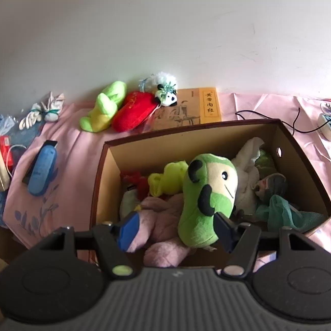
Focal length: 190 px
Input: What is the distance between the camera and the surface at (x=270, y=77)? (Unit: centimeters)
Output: I'd estimate 49.2 centimeters.
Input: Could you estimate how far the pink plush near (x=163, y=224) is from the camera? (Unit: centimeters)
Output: The depth is 23.2 centimeters.
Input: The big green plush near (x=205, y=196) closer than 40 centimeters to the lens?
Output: Yes
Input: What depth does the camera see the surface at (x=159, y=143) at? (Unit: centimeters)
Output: That's 32.6 centimeters.
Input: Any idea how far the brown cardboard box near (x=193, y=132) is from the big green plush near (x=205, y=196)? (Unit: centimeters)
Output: Looks like 15.8 centimeters.
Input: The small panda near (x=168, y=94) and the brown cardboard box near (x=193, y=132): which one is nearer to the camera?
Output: That's the brown cardboard box.
